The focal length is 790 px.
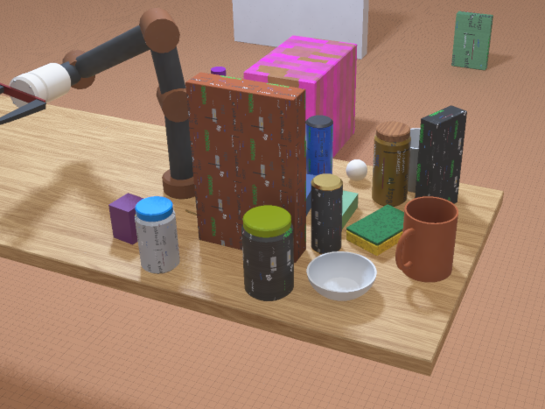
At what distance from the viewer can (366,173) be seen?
160.6 cm

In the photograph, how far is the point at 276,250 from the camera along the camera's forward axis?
3.931 ft

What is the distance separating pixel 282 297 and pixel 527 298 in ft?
4.250

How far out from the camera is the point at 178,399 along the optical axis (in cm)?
199.4

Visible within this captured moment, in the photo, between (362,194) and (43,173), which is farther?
(43,173)

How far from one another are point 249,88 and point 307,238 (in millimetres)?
312

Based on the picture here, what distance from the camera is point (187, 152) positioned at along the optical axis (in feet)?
4.942

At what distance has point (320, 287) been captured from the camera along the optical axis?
3.992 feet

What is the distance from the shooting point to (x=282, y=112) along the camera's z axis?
1.206 meters

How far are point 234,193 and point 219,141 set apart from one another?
0.308 ft

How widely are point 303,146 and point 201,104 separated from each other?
0.176 metres

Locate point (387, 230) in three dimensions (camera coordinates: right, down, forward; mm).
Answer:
(199, 46, 1369)

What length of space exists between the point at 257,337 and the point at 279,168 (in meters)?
1.024

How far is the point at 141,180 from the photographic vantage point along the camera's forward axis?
1.603m

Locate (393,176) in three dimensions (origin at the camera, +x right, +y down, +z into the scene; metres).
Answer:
(0.222, -0.052, 1.451)

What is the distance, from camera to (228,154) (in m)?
1.289

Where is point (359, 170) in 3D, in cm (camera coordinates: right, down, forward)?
(17.2, -6.7, 155.3)

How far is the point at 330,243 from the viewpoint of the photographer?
4.407 ft

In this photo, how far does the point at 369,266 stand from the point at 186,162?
1.438 feet
